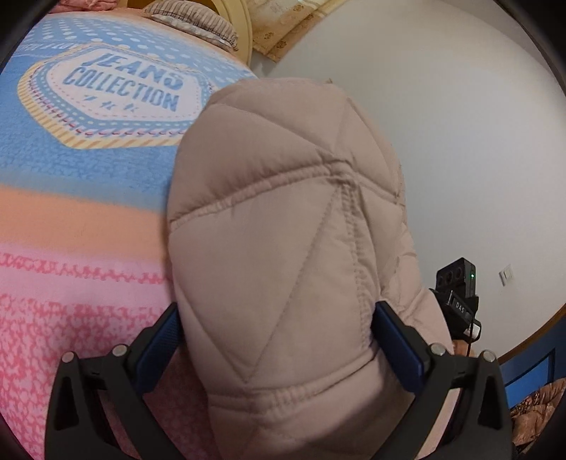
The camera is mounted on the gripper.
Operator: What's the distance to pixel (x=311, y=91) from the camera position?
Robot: about 9.7 centimeters
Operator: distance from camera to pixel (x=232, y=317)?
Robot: about 8.2 centimeters
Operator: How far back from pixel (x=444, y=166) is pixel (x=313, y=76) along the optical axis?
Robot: about 62.3 centimeters
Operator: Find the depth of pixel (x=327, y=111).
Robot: about 9.4 centimeters
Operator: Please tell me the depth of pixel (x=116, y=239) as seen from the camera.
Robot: about 10.0 centimeters
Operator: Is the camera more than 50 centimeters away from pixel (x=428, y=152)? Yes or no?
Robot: yes
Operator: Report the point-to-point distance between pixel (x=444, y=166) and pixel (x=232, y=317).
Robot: about 130.1 centimeters
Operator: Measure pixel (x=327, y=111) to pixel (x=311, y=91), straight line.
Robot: about 1.7 centimeters
